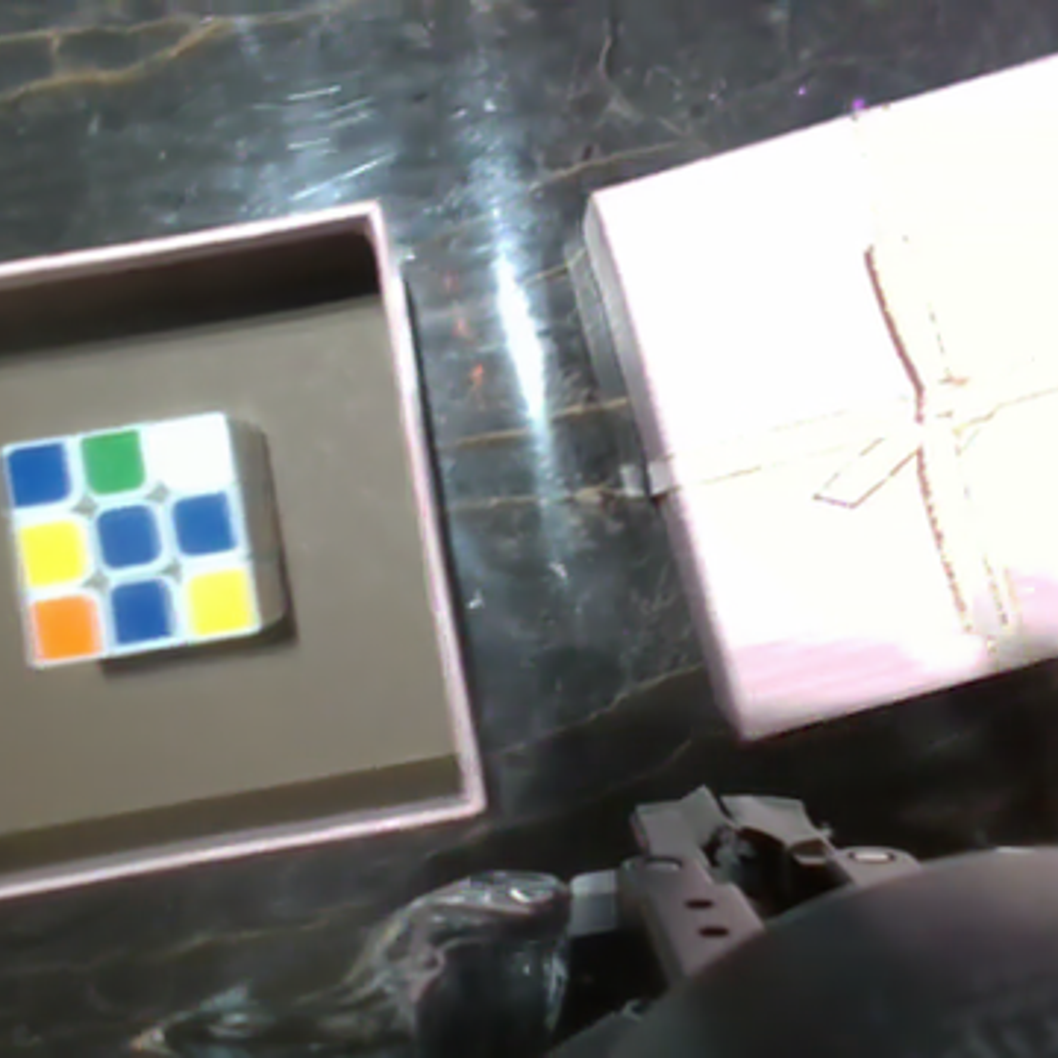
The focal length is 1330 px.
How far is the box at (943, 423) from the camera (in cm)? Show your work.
Actual span ~ 14.9 cm
Edges: (856, 117), (1013, 665)
Apparent span = sqrt((1013 - 856)**2 + (665 - 117)**2) = 570 px
Distance = focal length * actual span / apparent span = 1330 * 14.9 / 570 = 34.8 cm
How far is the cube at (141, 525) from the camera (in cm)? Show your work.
Actual span ~ 5.4 cm
Edges: (127, 428), (160, 649)
Apparent span = sqrt((160 - 127)**2 + (649 - 428)**2) = 223 px
Distance = focal length * actual span / apparent span = 1330 * 5.4 / 223 = 32.2 cm
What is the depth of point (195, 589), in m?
0.324
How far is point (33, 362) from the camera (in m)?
0.380
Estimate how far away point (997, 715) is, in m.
0.383
